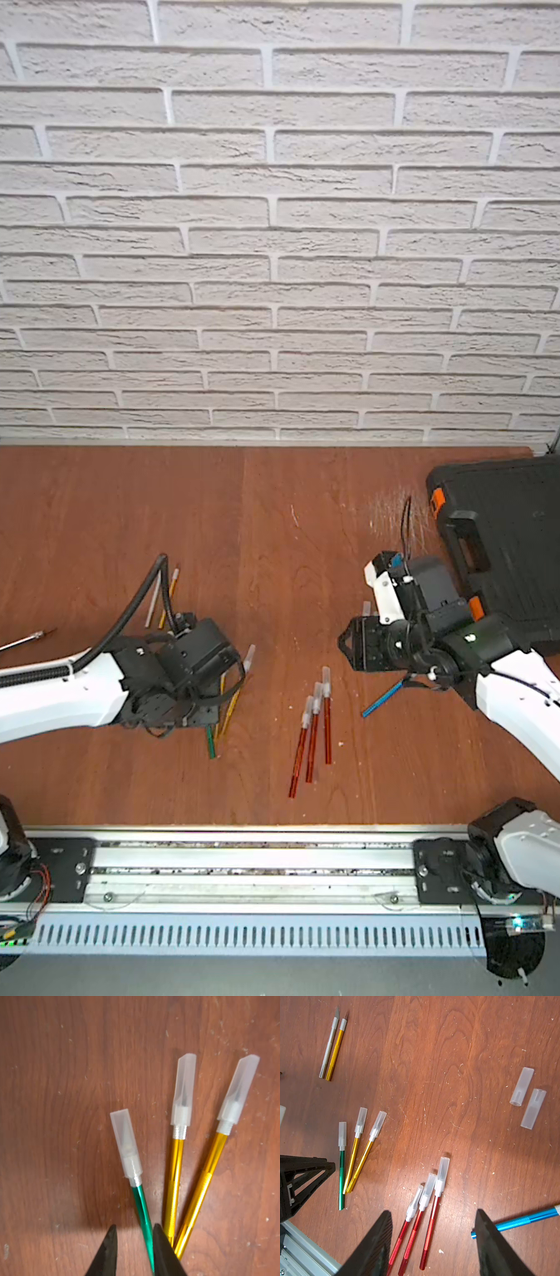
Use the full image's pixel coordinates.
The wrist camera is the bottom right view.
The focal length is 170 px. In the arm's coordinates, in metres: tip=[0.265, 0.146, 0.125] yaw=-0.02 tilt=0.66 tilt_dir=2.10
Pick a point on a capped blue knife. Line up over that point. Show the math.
Capped blue knife: pixel (530, 1217)
Going straight down, the gripper lands at: (471, 1178)
Error right in the image ~ 0.063 m
Error up in the image ~ -0.031 m
Image right, in the arm's axes = (cos(yaw), sin(yaw)) = (cos(-0.02), sin(-0.02)) = (1.000, -0.020)
Image up, in the arm's axes = (-sin(yaw), cos(yaw)) = (0.020, 1.000)
Move = error right * image right + error up * image up = 0.063 * (1.000, -0.020) + (-0.031) * (0.020, 1.000) = (0.062, -0.032) m
Goal = tip + move = (0.265, 0.146) + (0.062, -0.032) = (0.327, 0.114) m
Distance to move = sqrt(0.062**2 + (-0.032)**2) = 0.070 m
Already lined up (within 0.02 m)? 0.070 >= 0.02, so no
